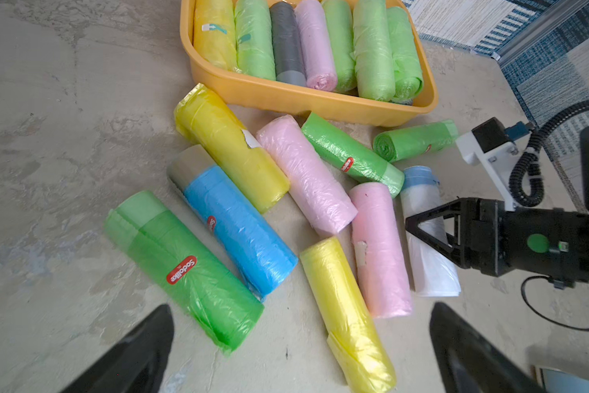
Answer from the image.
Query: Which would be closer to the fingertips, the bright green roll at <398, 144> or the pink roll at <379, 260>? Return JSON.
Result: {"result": "pink roll"}
